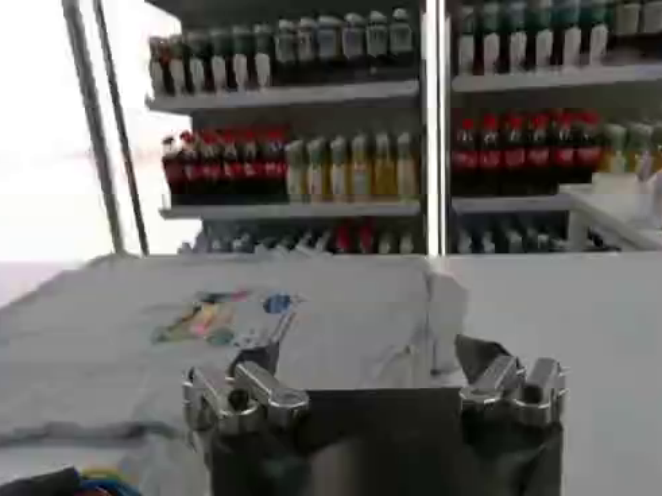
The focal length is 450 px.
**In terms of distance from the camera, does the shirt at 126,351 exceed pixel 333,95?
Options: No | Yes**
No

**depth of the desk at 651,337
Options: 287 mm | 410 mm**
410 mm

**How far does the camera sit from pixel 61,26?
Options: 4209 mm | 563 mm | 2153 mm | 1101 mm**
2153 mm

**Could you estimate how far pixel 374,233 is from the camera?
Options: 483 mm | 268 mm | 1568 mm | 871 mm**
1568 mm

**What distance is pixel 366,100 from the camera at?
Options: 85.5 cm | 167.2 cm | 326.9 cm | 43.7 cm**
167.2 cm

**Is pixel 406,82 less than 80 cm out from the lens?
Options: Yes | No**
No

